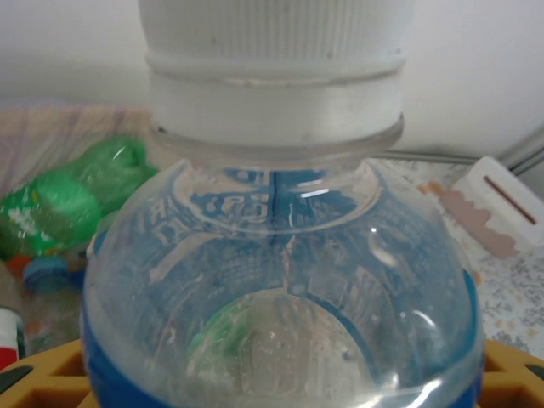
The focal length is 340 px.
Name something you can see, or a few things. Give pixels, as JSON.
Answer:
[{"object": "clear bottle", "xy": [280, 290]}]

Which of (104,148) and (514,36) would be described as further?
(514,36)

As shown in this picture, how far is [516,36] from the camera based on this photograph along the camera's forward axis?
563mm

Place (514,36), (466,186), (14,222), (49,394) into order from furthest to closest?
(466,186)
(514,36)
(14,222)
(49,394)

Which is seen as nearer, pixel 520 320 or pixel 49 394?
pixel 49 394

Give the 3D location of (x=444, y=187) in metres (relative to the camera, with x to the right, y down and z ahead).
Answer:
(0.399, -0.038, 0.751)

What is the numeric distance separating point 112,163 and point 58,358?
203 millimetres

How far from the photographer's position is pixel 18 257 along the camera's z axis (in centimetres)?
25.4

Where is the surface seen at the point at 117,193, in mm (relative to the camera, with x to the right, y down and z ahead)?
(-115, -8, 255)

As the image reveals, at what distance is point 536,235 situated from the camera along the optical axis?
63.6cm

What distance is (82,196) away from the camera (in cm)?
25.0

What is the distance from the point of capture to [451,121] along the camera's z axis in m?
0.75

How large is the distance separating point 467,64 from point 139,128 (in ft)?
1.99

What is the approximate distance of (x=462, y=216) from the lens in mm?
695

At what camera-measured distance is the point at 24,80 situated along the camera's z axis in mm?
514

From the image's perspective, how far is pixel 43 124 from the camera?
9.28 inches

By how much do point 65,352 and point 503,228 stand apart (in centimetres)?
76.3

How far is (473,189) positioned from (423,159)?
15.7 cm
